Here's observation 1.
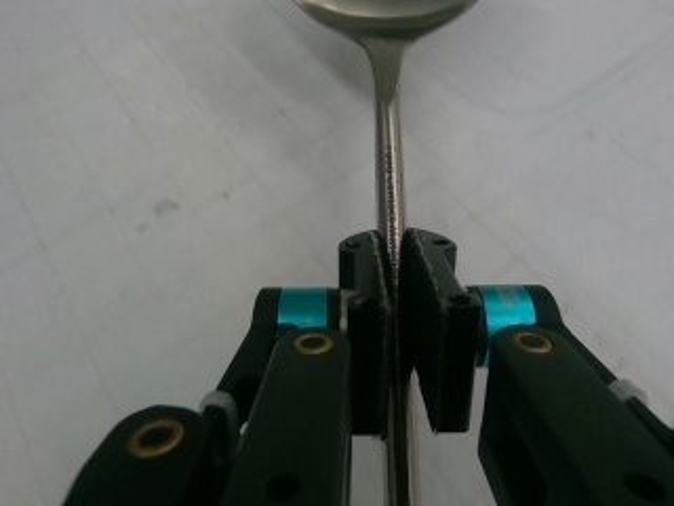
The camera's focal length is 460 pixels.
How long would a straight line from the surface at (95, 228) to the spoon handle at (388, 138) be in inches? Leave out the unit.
4.4
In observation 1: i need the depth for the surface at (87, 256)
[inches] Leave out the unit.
6.1
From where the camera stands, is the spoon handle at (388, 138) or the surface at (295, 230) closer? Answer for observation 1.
spoon handle at (388, 138)
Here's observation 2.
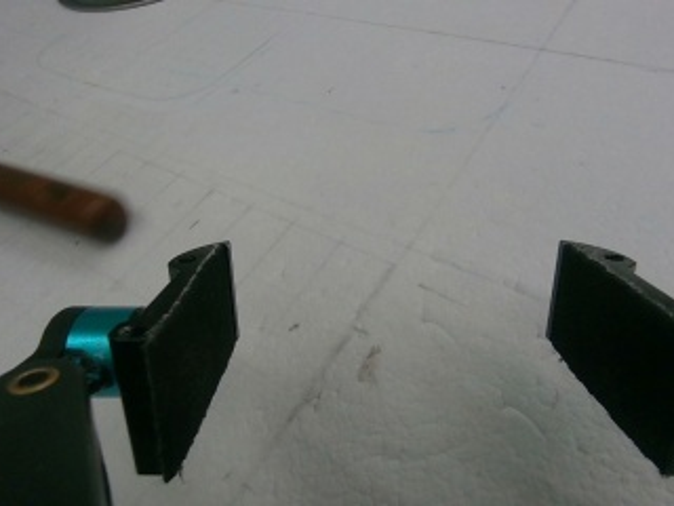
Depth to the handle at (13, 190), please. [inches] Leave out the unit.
6.9
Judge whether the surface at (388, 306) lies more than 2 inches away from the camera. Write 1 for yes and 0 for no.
1
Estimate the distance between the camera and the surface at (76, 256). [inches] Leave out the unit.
6.4
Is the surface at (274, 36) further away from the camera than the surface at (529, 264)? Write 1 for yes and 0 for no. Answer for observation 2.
1
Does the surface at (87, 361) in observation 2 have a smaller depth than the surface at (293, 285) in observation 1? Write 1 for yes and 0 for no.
1
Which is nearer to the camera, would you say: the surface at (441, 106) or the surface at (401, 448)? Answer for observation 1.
surface at (401, 448)
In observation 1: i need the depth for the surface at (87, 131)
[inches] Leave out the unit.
7.3
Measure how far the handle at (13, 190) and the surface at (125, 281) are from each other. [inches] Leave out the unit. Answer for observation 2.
2.6
